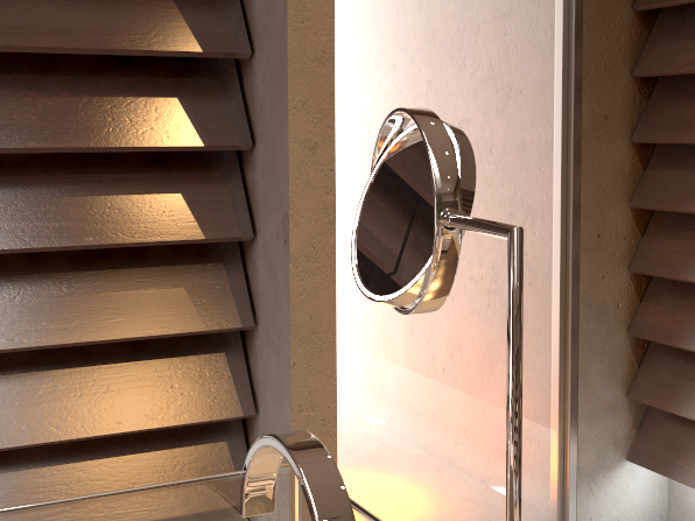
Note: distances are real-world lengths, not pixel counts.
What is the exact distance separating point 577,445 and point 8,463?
165 centimetres

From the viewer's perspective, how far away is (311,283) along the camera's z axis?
204 cm

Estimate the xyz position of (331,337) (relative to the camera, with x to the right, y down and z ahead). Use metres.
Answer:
(-0.03, 0.15, 2.07)

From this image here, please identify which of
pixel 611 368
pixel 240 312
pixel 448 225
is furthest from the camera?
pixel 611 368

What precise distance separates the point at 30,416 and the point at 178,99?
0.69m

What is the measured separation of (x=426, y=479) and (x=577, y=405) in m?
0.51

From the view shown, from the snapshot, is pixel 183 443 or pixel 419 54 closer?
pixel 183 443

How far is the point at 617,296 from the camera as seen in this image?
9.95ft

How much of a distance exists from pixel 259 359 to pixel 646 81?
152cm

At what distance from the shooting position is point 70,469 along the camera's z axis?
2.11 metres

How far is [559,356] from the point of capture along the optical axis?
299 centimetres

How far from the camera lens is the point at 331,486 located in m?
0.68

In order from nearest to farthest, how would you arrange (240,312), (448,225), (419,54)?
(448,225) → (240,312) → (419,54)

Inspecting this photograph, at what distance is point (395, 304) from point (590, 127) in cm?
217

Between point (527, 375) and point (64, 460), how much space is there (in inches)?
54.1

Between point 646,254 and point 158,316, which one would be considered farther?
point 646,254

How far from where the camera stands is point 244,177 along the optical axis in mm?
2218

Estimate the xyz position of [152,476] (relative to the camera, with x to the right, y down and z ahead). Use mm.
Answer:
(-404, 446, 2168)

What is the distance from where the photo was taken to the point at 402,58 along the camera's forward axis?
267 cm

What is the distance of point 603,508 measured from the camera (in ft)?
10.1

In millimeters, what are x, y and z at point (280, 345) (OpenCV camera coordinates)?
(-134, 170, 2085)

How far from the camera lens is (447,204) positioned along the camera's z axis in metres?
0.83
